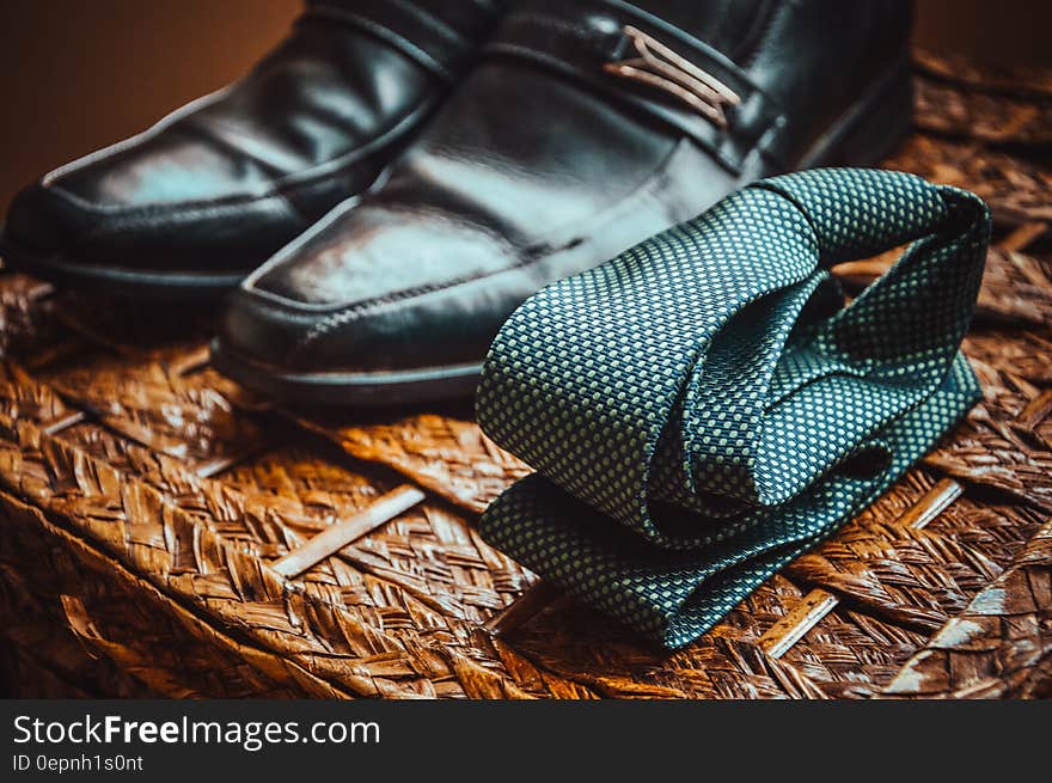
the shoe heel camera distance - 737 millimetres.
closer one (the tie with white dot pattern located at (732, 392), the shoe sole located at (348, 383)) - The tie with white dot pattern.
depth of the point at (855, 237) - 562 millimetres.
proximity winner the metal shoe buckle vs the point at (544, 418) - The point at (544, 418).
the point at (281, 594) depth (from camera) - 552 millimetres.
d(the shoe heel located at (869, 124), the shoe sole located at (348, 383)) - 266 millimetres.
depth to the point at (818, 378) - 554 millimetres.
